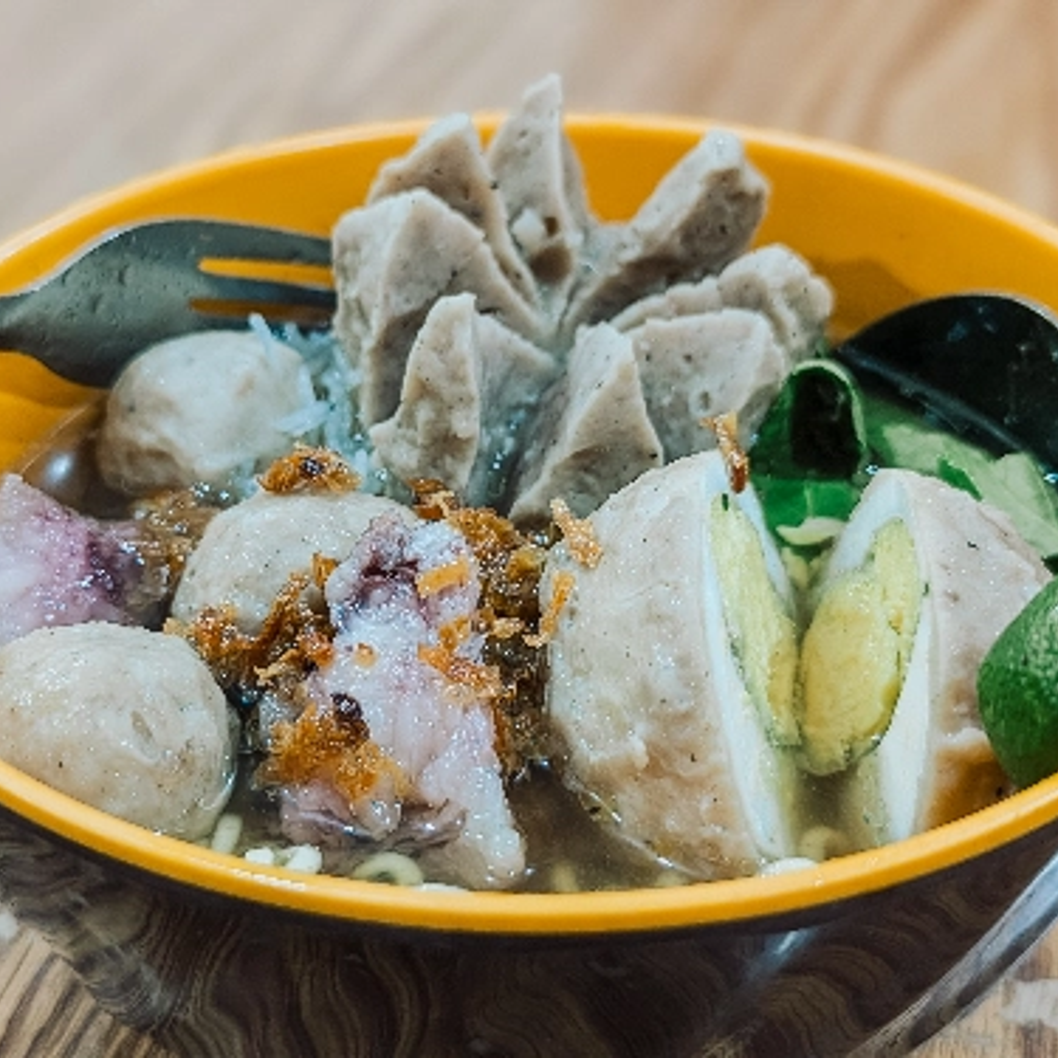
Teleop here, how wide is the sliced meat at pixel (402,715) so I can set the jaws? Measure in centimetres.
2.9cm
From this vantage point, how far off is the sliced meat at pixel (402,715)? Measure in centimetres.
28.2cm
